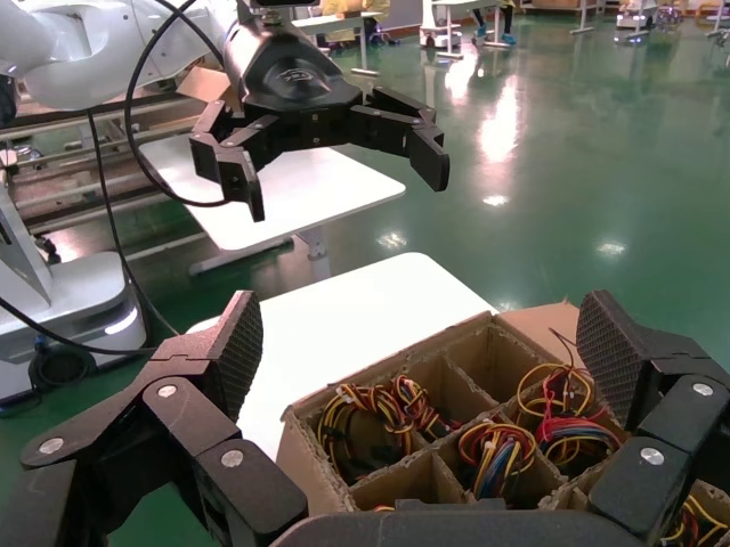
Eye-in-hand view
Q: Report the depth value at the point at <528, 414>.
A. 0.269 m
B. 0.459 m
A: B
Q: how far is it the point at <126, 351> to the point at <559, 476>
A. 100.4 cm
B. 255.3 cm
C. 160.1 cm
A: C
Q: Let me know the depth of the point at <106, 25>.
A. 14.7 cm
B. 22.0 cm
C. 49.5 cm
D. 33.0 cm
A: C
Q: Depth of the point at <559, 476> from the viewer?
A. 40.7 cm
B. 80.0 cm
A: A
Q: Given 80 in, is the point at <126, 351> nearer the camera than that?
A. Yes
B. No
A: A
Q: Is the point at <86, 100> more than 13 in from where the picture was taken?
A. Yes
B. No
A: A
